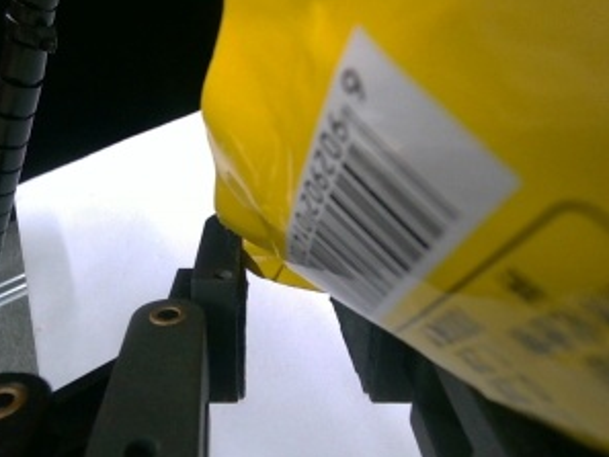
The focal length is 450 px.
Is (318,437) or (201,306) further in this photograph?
(318,437)

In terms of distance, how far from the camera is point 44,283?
0.913 ft

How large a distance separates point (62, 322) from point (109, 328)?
0.110ft

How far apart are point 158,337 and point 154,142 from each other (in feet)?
1.089

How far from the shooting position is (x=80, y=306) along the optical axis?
0.264m

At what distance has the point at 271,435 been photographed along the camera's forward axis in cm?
20.7

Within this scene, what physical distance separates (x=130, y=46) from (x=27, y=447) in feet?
2.905

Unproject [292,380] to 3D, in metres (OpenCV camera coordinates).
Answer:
(-0.007, 0.076, 0.224)

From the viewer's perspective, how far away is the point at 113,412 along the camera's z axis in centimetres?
5.3

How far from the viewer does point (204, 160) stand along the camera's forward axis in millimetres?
345

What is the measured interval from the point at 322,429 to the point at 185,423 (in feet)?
0.559

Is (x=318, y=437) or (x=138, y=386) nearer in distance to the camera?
(x=138, y=386)

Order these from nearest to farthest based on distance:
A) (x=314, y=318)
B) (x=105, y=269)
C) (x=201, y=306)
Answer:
(x=201, y=306) < (x=314, y=318) < (x=105, y=269)

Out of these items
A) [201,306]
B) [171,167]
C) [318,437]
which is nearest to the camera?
[201,306]

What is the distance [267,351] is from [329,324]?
0.118 ft

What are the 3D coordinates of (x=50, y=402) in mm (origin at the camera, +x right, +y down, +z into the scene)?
(-35, 24, 57)

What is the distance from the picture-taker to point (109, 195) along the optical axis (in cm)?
32.9

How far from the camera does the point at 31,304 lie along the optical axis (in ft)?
0.881

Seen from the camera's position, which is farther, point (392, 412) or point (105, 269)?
point (105, 269)

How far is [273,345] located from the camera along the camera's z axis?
9.36 inches

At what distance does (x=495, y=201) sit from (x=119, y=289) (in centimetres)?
25.9

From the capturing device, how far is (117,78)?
2.682 ft

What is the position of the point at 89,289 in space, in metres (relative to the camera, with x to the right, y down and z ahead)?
(-0.137, 0.039, 0.271)
